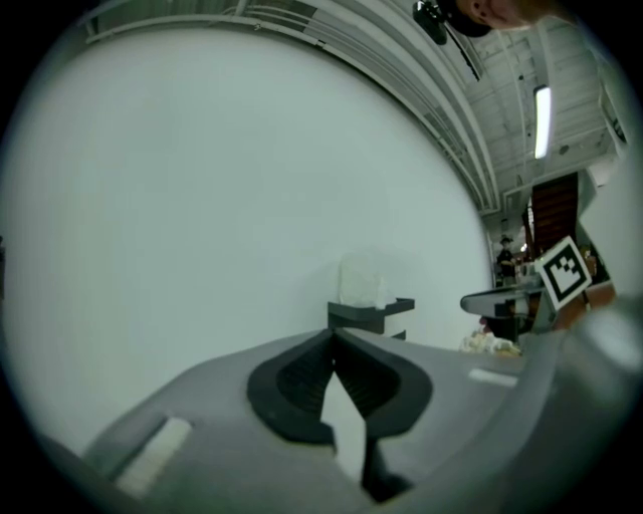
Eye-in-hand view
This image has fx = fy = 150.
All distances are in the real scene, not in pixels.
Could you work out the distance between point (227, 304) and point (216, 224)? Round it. Straight line: 14 cm.
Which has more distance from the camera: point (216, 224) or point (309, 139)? Point (309, 139).
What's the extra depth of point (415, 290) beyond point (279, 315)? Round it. Roughly 25 cm.
